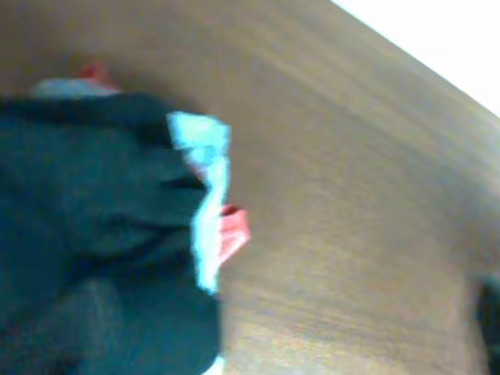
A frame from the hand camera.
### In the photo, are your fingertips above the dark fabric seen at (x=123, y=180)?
nope

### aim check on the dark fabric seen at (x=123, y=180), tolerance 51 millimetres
nope

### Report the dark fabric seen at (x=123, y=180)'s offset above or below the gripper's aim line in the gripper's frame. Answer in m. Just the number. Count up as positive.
-0.04

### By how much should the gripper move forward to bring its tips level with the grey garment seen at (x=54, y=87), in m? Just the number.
0.24

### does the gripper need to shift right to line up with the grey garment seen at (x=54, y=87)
nope

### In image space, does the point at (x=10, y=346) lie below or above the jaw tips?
below

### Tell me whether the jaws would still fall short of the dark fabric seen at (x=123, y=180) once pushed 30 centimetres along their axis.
nope

